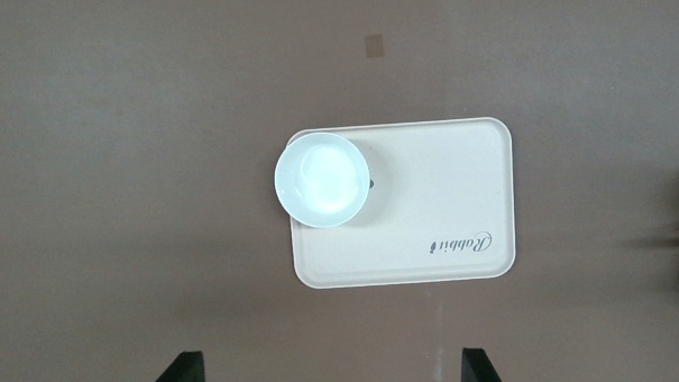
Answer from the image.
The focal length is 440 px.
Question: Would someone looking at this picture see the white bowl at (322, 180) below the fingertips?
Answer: no

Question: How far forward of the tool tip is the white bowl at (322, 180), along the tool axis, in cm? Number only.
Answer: 42.2

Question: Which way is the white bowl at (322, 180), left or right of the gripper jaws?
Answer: left

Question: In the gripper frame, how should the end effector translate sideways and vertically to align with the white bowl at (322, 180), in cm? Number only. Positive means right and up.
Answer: [-4.4, 4.3]

